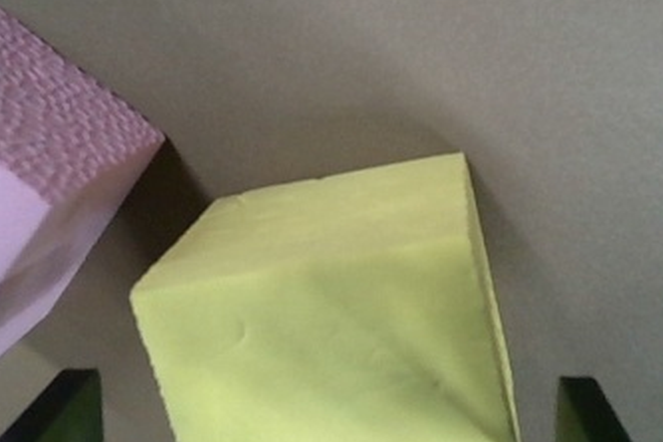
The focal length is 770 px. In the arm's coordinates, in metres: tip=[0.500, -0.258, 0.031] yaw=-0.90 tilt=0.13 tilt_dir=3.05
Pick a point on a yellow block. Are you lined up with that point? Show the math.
Yellow block: pixel (331, 367)
Going straight down, the gripper lands at: (330, 415)
Gap right in the picture ≈ 0.004 m
Gap up in the picture ≈ 0.023 m
Picture right, in the arm's axes = (cos(yaw), sin(yaw)) = (cos(-0.90), sin(-0.90)) = (0.622, -0.783)
Picture up, in the arm's axes = (-sin(yaw), cos(yaw)) = (0.783, 0.622)
Move = gap right * picture right + gap up * picture up = 0.004 * (0.622, -0.783) + 0.023 * (0.783, 0.622) = (0.020, 0.011) m
New position = tip + move = (0.500, -0.258) + (0.020, 0.011) = (0.520, -0.247) m
Distance to move = sqrt(0.020^2 + 0.011^2) = 0.023 m
Lined up (within 0.02 m)? 0.023 >= 0.02, so no
